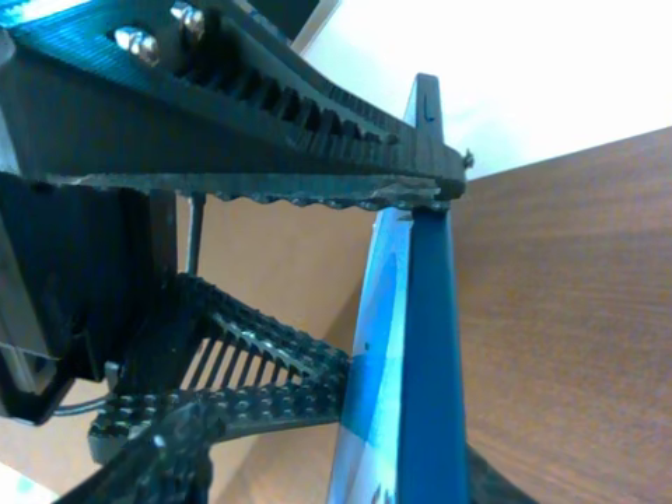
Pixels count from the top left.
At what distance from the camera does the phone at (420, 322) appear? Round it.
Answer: I'd estimate 7cm.
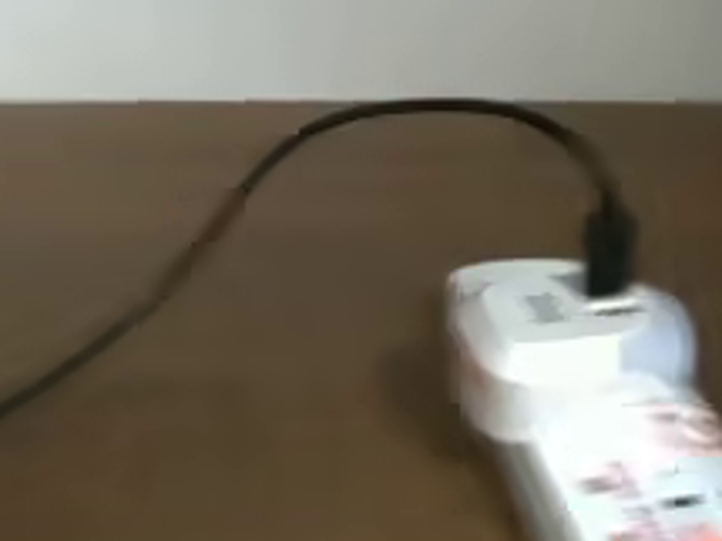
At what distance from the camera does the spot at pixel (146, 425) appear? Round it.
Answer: I'd estimate 38cm.
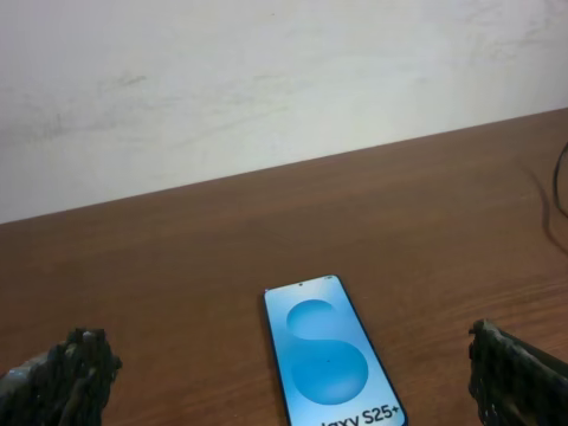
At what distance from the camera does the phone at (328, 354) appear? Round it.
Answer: I'd estimate 29cm.
